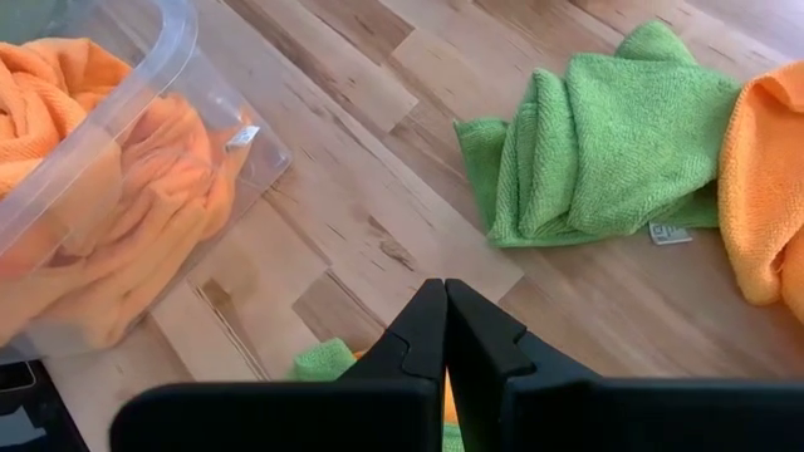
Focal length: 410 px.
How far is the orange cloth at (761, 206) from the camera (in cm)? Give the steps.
Real size ≈ 13.0 cm
Edges: (761, 75), (761, 304)
Size in pixels = 304 - 75 = 229 px
Depth = focal length * real size / size in pixels = 410 * 13.0 / 229 = 23.3 cm
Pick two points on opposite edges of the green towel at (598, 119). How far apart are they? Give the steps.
Real size ≈ 11.5 cm
Edges: (591, 54), (613, 235)
Size in pixels = sqrt((613 - 591)^2 + (235 - 54)^2) = 182 px
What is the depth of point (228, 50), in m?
0.365
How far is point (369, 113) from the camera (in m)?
0.321
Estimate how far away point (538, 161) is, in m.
0.230
